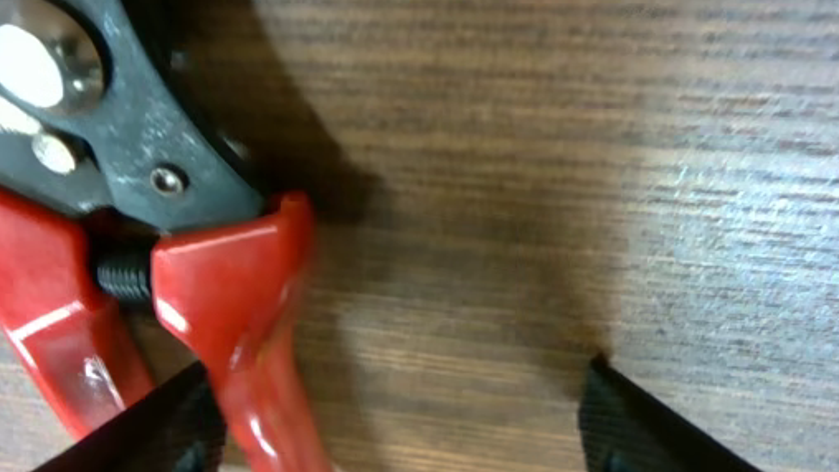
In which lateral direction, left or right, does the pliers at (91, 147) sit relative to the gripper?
For the pliers at (91, 147), it's left.
